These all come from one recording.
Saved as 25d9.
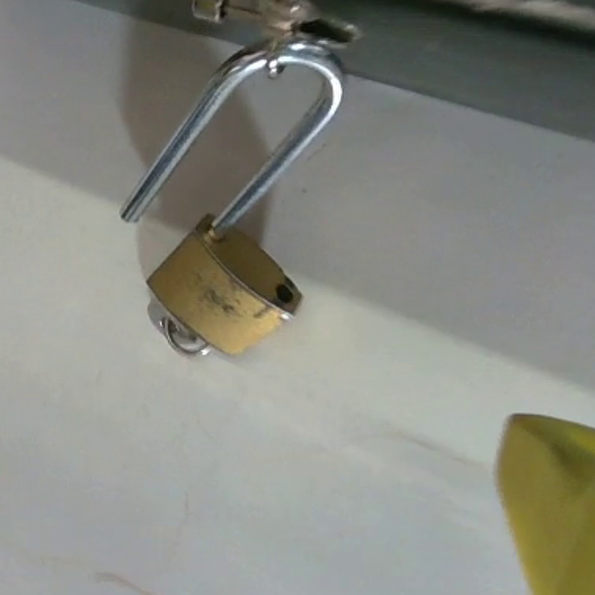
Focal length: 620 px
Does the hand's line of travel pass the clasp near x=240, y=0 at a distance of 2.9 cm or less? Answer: Nope.
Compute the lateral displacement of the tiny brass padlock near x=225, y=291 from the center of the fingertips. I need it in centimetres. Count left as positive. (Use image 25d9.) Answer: +0.4
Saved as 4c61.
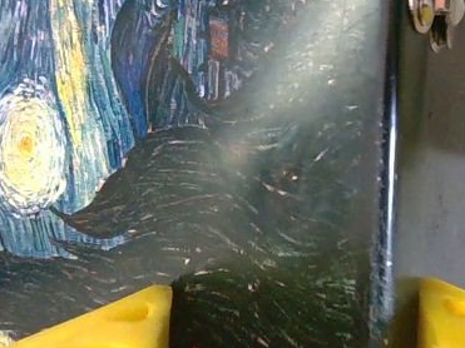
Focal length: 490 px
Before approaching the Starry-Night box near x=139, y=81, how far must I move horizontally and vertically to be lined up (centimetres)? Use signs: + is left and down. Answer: (+3.0, -4.0)
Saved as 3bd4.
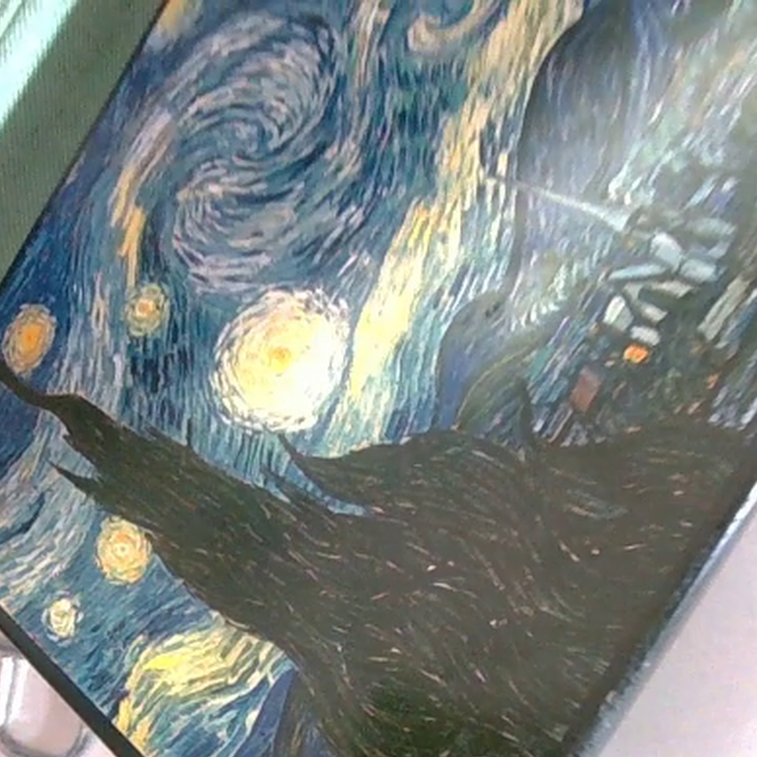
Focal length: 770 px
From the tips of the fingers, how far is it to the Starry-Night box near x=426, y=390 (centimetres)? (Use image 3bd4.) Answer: 7.1
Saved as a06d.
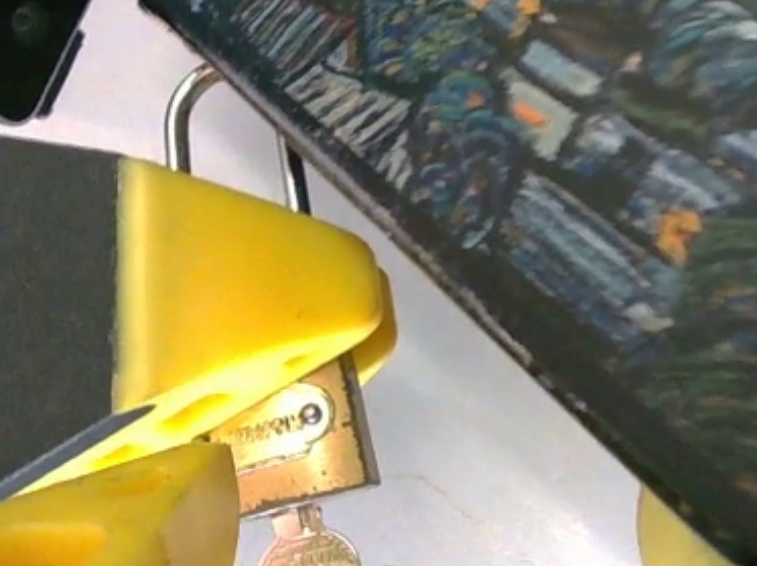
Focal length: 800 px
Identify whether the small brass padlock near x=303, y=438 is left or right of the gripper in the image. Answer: left
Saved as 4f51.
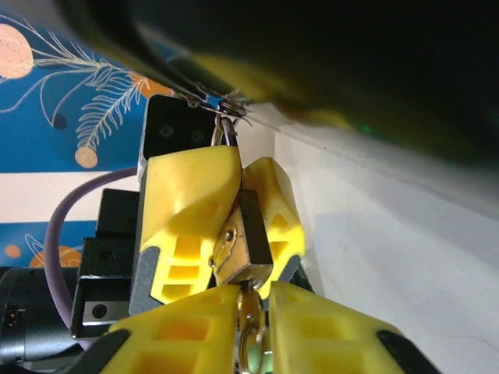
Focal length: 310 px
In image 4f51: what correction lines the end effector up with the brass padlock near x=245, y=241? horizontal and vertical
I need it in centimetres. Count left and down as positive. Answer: (+0.2, -2.1)
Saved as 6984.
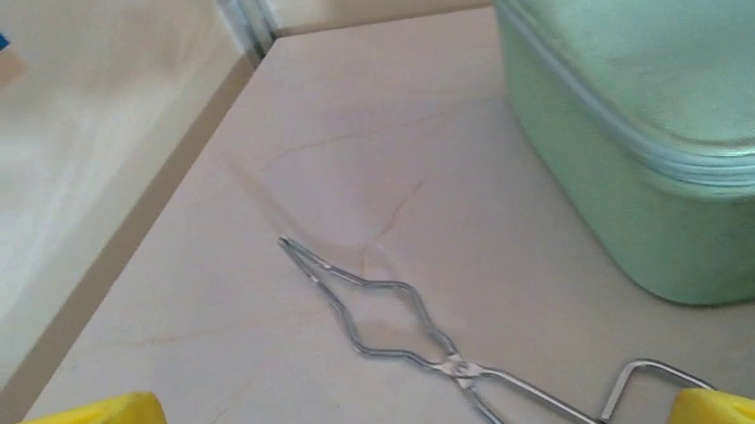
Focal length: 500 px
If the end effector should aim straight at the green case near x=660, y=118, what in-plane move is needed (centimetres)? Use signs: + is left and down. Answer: (-9.0, -2.8)
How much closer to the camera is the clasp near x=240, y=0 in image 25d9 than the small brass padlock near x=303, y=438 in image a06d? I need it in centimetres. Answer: 3.4
